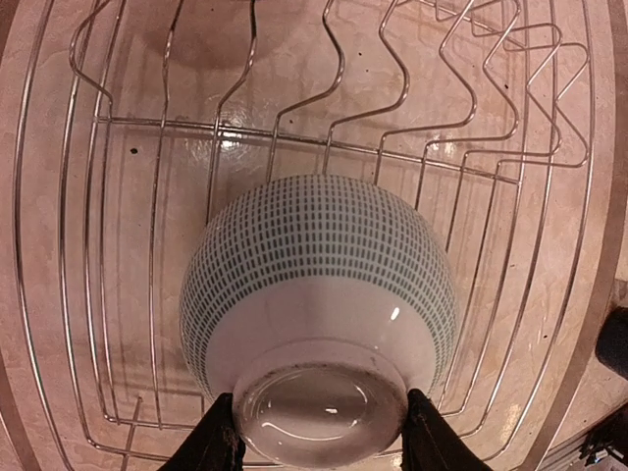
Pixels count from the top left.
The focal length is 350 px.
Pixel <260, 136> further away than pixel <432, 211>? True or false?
False

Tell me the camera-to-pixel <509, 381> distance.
It's about 0.296 meters away.

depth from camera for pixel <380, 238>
Estimated at 0.097 meters.

